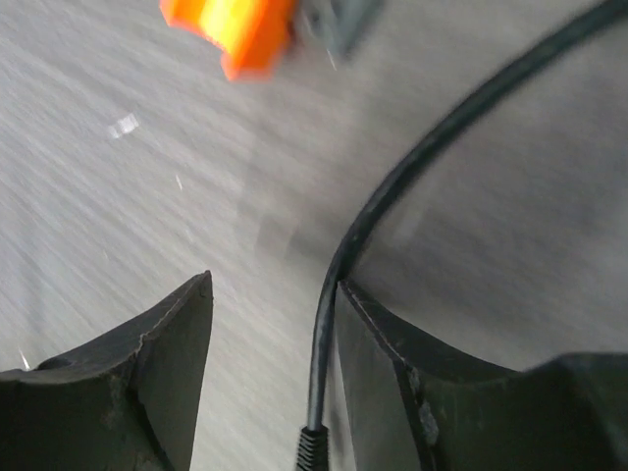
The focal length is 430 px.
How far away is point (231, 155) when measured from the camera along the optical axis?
164mm

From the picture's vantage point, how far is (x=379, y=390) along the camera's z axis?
80 millimetres

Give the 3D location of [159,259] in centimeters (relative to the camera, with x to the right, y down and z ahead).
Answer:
(-7.8, 1.2, 20.8)

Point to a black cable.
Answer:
(370,206)

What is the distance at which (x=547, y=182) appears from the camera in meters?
0.11

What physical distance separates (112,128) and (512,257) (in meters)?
0.18

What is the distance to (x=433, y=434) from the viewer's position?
0.190 ft

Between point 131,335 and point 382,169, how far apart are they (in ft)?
0.28

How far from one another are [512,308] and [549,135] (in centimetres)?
4.8

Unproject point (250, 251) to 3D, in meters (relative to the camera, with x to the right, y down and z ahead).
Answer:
(-0.026, 0.007, 0.173)

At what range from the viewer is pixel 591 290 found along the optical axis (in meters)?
0.11

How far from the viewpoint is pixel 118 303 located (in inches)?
9.55

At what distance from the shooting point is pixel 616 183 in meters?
0.10

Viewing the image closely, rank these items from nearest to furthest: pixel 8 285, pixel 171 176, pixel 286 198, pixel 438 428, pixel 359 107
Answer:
1. pixel 438 428
2. pixel 359 107
3. pixel 286 198
4. pixel 171 176
5. pixel 8 285

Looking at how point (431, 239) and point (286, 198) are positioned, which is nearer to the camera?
point (431, 239)

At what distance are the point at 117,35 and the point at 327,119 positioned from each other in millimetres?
110

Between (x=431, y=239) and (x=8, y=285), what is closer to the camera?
(x=431, y=239)

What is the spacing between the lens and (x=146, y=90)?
178 millimetres
